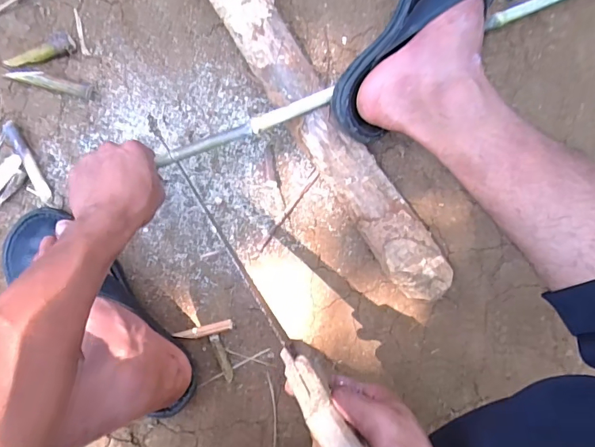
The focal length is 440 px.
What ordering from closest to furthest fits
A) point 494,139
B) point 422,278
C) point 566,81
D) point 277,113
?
point 494,139
point 277,113
point 422,278
point 566,81

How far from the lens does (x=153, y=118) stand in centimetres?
53.9

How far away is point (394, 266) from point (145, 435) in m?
0.367

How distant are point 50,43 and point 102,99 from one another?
0.263ft

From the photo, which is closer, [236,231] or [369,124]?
[369,124]

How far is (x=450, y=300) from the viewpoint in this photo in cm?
59.7

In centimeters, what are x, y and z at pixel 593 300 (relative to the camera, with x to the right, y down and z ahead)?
(24.0, 6.2, 35.7)

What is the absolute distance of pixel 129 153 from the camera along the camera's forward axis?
17.02 inches

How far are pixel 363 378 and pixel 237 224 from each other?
262 mm

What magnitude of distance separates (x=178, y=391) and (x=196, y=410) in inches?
2.96

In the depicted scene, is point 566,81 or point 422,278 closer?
point 422,278

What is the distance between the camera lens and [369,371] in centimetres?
58.4

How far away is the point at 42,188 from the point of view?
0.518 m

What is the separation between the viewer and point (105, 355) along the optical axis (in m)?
0.428

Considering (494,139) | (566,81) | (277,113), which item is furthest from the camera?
(566,81)

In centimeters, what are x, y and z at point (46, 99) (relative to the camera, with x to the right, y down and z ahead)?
(-29.7, -14.6, 52.1)

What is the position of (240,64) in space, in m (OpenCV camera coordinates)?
(-0.072, -0.199, 0.552)

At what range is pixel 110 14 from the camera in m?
0.532

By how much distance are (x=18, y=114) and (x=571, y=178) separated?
0.592 meters

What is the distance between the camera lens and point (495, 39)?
1.950ft

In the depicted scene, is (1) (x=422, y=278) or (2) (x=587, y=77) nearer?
(1) (x=422, y=278)

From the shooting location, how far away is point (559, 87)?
61.1 cm

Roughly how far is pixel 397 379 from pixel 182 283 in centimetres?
31.0
